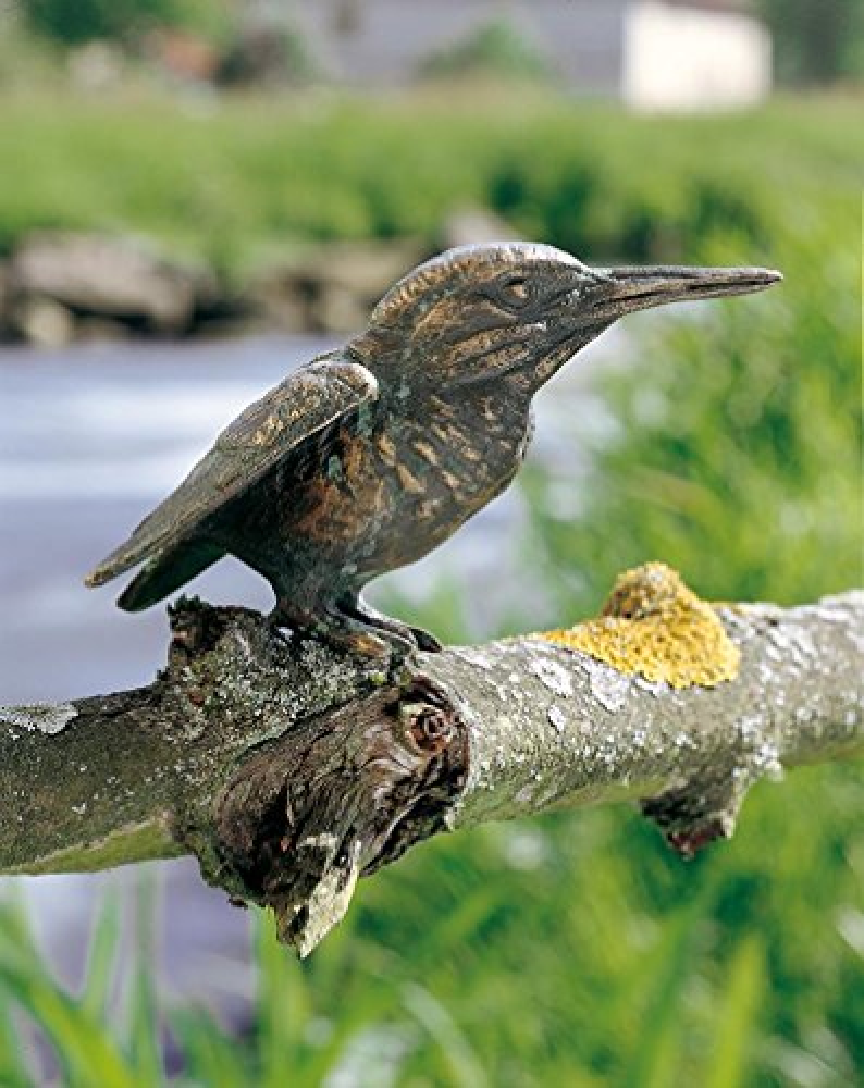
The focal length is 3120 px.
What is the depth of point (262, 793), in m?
0.67
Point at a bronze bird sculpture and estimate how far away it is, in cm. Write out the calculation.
Position in the image: (395, 431)
Edges: (127, 608), (760, 268)
Apparent size = √((760 - 127)² + (608 - 268)²) = 719 px
Physical size ≈ 16.0 cm
Depth = focal length × physical size / apparent size = 3120 × 16.0 / 719 = 69.4 cm
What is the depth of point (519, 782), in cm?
71.4
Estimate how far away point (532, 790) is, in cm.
72.3
